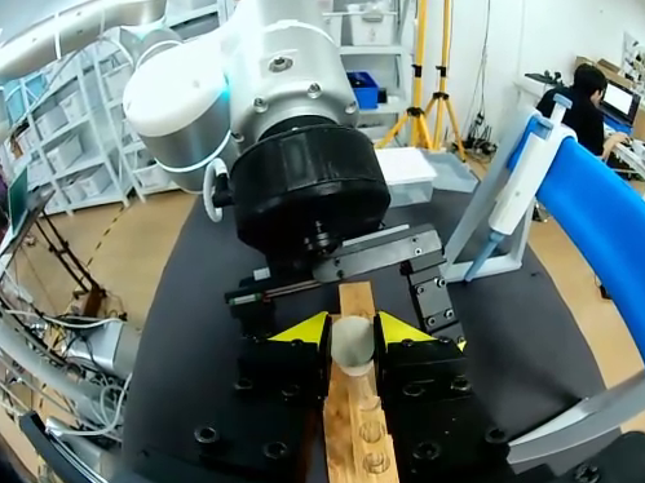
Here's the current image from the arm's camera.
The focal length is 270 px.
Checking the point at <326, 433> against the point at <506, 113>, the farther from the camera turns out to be the point at <506, 113>.
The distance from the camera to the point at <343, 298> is 29.2 cm.
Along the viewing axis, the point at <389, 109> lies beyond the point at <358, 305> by 135.8 cm.
